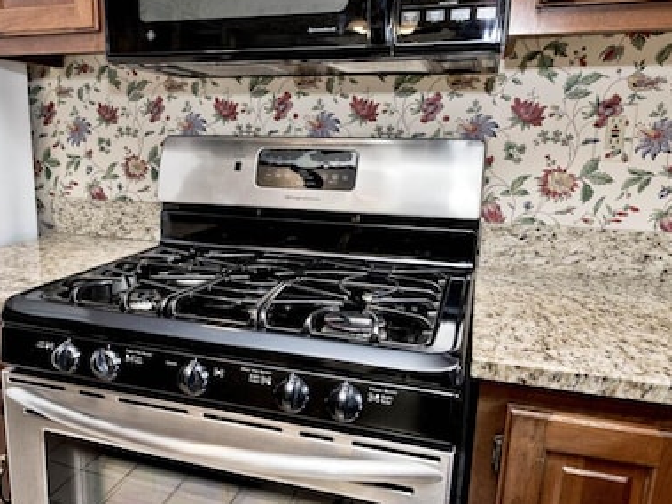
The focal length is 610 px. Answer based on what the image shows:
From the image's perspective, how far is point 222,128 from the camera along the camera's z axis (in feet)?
5.26

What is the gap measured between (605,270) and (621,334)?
442 millimetres

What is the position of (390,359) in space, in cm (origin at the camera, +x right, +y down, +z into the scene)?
(7, 15, 87)

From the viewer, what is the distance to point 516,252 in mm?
1475

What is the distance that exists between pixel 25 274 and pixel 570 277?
1.20m

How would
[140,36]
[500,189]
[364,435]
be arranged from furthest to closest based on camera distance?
[500,189] > [140,36] > [364,435]

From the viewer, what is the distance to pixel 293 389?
886 millimetres

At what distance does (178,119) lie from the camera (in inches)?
63.8

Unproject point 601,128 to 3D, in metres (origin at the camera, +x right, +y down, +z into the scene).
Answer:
(0.56, -0.26, 1.41)

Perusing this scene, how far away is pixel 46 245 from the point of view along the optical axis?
5.11ft

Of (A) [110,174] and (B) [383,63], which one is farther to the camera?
(A) [110,174]

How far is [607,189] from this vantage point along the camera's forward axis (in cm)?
143

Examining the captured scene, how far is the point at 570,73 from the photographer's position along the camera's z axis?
140 centimetres

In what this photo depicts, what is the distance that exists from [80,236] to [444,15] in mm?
1175

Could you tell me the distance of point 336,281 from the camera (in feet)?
4.04

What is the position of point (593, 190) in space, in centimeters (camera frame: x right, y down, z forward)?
(56, -13, 144)

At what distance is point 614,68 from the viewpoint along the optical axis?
1.39 metres

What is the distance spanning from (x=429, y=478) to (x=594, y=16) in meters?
0.82

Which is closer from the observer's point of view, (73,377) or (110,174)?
(73,377)

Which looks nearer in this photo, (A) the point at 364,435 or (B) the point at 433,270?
(A) the point at 364,435

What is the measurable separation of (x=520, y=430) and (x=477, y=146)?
0.68m

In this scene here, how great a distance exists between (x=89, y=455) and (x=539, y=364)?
2.53ft

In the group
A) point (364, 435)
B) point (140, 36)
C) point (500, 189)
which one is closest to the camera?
point (364, 435)
